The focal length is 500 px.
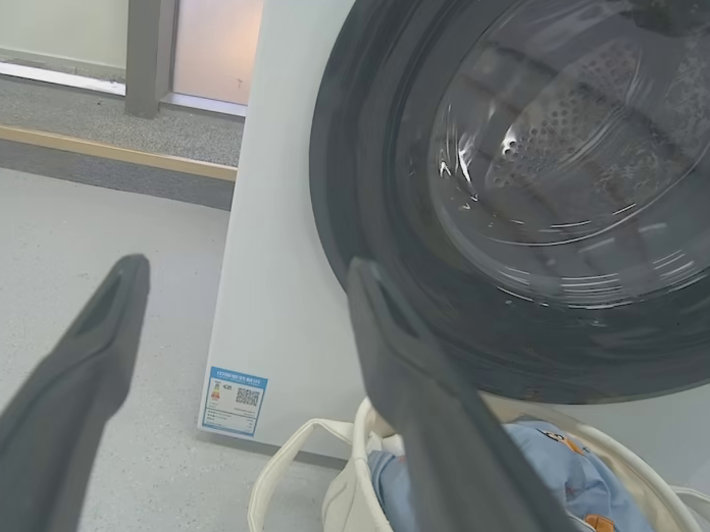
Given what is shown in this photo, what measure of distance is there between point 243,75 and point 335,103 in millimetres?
1016

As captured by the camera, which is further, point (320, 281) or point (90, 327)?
point (320, 281)

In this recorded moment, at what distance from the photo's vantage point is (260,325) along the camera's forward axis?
20.95 inches

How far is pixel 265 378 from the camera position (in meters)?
0.573

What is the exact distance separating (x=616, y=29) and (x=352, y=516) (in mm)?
449

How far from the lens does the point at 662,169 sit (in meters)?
0.500

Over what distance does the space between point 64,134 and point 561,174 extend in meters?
1.037

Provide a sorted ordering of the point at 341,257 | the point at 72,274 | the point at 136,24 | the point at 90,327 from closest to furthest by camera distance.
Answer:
the point at 90,327
the point at 341,257
the point at 72,274
the point at 136,24

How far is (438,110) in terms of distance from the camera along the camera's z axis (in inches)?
16.76

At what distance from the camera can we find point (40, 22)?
1138 millimetres

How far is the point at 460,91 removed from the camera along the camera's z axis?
1.383 feet

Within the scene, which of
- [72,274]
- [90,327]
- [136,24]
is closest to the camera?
[90,327]

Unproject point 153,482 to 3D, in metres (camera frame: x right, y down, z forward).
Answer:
(-0.233, 0.253, 0.579)

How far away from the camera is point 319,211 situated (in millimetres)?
428

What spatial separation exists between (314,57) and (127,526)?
0.511 metres

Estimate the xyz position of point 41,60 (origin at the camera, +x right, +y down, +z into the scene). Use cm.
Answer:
(-83.6, -54.9, 119.0)

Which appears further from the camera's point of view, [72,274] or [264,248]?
[72,274]

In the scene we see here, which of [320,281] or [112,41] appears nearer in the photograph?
[320,281]

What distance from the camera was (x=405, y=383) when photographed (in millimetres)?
83

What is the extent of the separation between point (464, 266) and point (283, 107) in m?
0.224

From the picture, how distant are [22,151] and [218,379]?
2.828 feet

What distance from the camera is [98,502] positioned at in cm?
53.6

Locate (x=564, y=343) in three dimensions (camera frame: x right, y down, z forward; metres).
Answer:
(0.188, 0.070, 0.511)
